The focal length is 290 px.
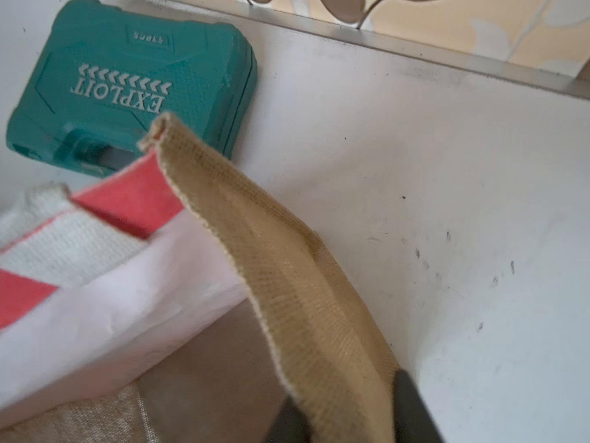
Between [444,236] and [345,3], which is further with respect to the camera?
[345,3]

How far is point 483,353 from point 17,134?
545 mm

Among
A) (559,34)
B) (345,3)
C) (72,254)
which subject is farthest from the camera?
(345,3)

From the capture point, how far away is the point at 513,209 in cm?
27.9

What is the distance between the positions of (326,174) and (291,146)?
2.20 inches

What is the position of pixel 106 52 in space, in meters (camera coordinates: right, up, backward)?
(-0.207, 0.177, -0.374)

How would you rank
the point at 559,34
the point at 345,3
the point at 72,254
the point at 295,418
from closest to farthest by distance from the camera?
1. the point at 295,418
2. the point at 72,254
3. the point at 559,34
4. the point at 345,3

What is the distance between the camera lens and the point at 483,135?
0.990 feet

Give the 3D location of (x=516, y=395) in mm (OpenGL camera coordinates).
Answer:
(214, -158, -248)

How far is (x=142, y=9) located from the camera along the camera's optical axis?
0.466 metres

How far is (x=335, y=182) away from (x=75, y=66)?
1.047 feet

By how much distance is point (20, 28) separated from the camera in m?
0.503

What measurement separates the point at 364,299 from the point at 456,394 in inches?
4.88

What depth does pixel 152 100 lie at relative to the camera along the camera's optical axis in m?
0.347

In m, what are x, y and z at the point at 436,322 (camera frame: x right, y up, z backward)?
(0.147, -0.097, -0.280)

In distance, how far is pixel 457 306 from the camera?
0.277m

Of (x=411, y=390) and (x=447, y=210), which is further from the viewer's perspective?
(x=447, y=210)

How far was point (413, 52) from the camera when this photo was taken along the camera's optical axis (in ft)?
1.133

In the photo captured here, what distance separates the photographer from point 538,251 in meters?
0.265

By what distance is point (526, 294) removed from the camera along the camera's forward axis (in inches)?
10.29

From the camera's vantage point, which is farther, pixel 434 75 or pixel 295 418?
pixel 434 75

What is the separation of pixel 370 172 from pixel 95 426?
354mm

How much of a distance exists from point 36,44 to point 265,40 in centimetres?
33.6
